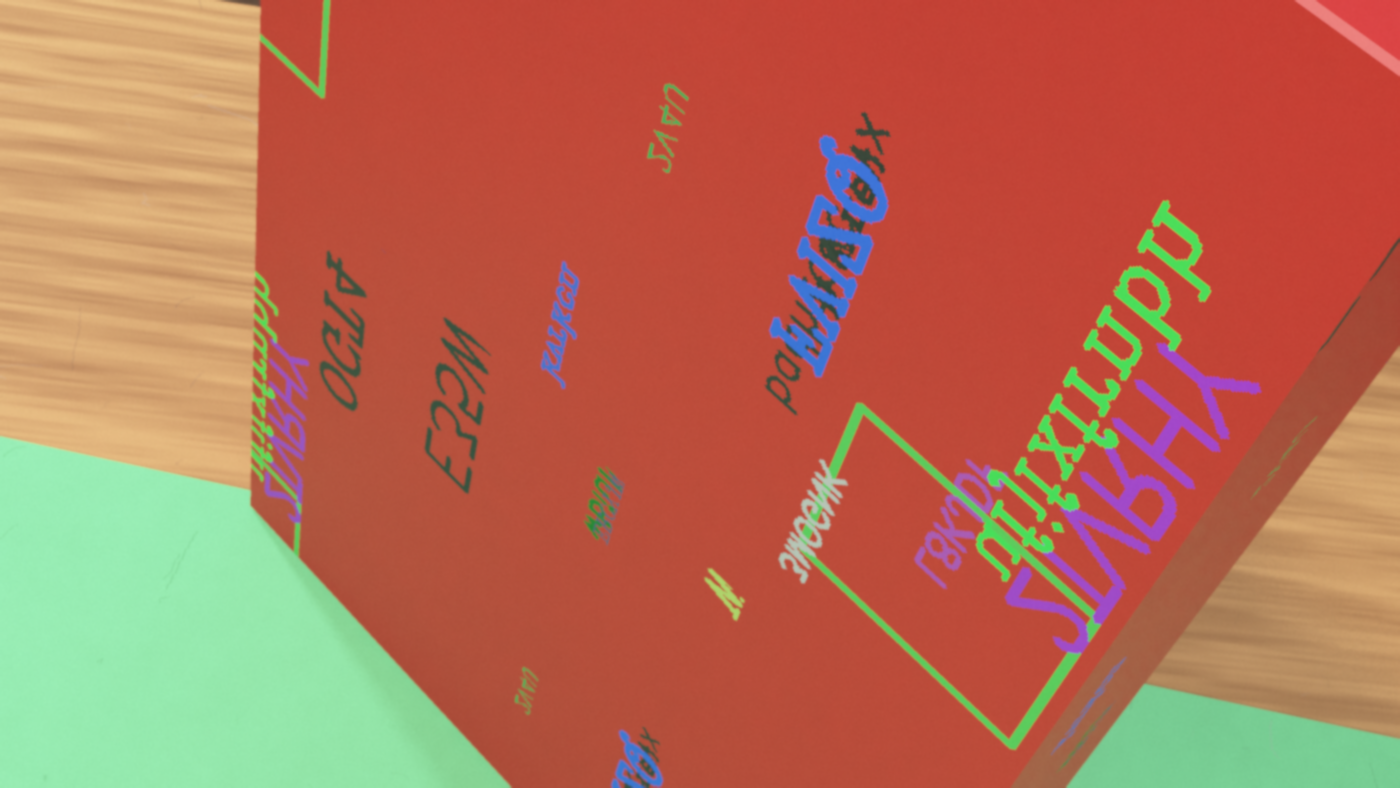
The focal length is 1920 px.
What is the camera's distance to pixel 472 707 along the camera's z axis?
42.1cm

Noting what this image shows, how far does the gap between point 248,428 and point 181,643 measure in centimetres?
6.3

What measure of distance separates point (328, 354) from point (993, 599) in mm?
169

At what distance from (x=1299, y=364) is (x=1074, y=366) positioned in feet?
0.105

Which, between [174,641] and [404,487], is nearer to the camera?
[404,487]

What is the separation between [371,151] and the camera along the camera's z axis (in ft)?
1.097

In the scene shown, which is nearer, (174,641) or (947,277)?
(947,277)

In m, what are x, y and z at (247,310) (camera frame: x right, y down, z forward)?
(-0.117, -0.022, 0.497)

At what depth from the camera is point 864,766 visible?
0.316 meters

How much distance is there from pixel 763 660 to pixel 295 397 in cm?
13.7

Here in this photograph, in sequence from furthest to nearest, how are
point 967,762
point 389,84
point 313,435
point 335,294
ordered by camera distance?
1. point 313,435
2. point 335,294
3. point 389,84
4. point 967,762

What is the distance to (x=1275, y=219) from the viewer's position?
20.3 centimetres

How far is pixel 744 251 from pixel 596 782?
6.27 inches

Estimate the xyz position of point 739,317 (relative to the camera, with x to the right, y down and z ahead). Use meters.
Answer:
(0.006, -0.011, 0.280)

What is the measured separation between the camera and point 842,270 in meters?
0.259

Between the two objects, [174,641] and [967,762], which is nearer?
[967,762]

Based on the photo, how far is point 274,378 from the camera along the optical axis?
412 mm

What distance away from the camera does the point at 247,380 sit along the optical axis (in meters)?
0.483

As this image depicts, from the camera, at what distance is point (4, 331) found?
47.8 cm

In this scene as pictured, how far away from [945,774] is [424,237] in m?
0.127

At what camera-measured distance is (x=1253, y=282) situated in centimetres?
20.9

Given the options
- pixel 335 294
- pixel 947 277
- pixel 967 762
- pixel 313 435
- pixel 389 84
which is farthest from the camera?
pixel 313 435

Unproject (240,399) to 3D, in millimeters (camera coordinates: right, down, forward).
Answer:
(-114, 1, 479)
